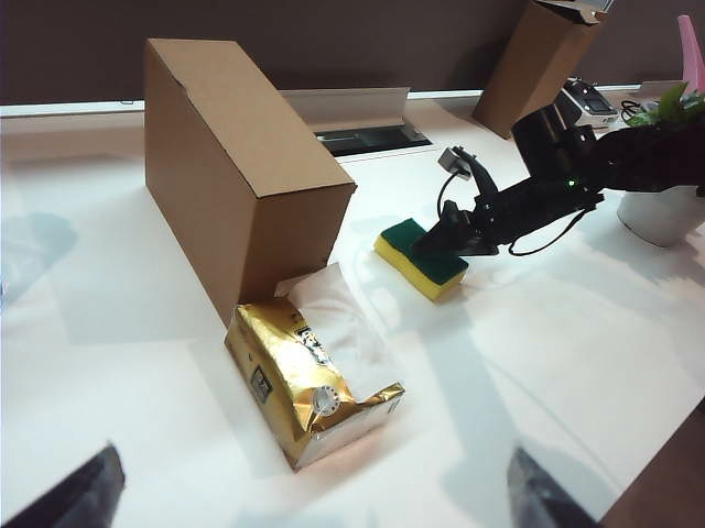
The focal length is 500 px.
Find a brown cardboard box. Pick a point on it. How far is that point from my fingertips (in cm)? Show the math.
Where the fingertips would meet: pixel (313, 465), depth: about 9.5 cm
Brown cardboard box: pixel (250, 195), depth: about 36.6 cm
Forward = object depth - fingertip depth = 36.6 - 9.5 = 27.1 cm
Right of the fingertips: about -7.2 cm
Down from the fingertips: about -8.9 cm
Total distance = sqrt(forward^2 + right^2 + down^2) = sqrt(27.1^2 + (-7.2)^2 + (-8.9)^2) = 29.4 cm
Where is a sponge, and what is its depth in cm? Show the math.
Position in the image: (434, 275)
Edges: (384, 230), (454, 285)
Size in the image = sqrt((454 - 384)^2 + (285 - 230)^2) = 89 px
Actual size: about 11.0 cm
Depth = focal length * actual size / size in the image = 500 * 11.0 / 89 = 61.8 cm
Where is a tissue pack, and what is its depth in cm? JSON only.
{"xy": [312, 411], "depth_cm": 38.3}
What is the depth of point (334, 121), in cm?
84.4
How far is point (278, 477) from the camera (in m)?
0.398
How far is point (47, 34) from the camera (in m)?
0.540
